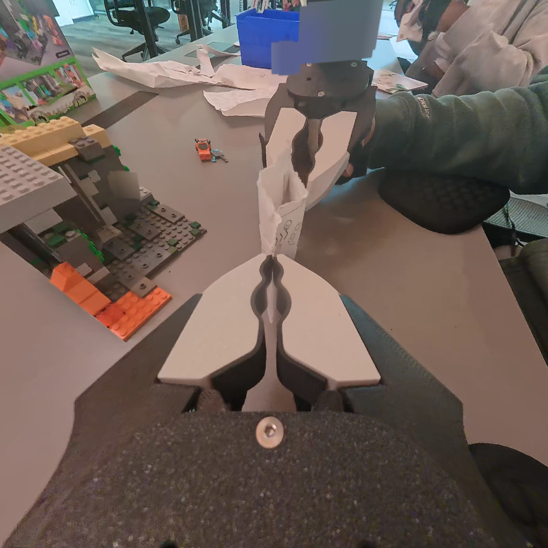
**What depth would a depth sensor at the camera report for the surface at column 48, row 169?**
Approximately 14.0 cm.

**Estimate the camera's range to the surface at column 50, row 239.**
Approximately 13.9 cm.

**Tell me the distance between the camera and the surface at column 538, row 24.**
Approximately 53.7 cm.

**Would you say the surface at column 124, row 40 sits under 170 cm away from the camera? (Y/N)**
N.

